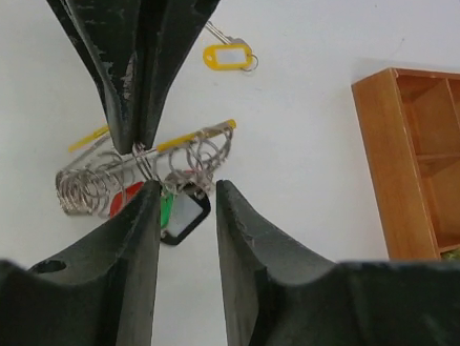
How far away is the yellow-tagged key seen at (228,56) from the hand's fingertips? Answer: 0.233m
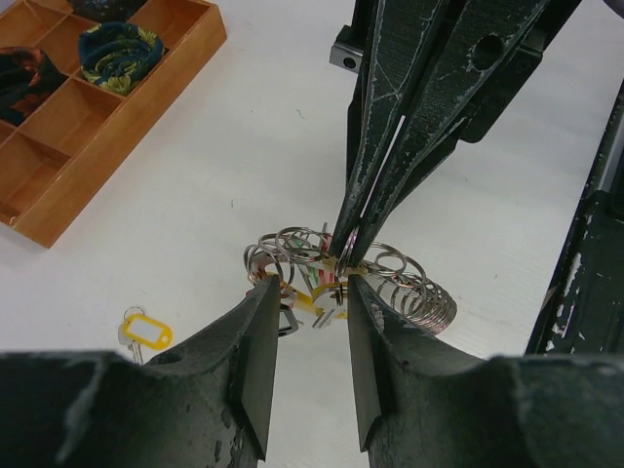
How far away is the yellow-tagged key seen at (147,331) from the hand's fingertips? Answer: 0.255m
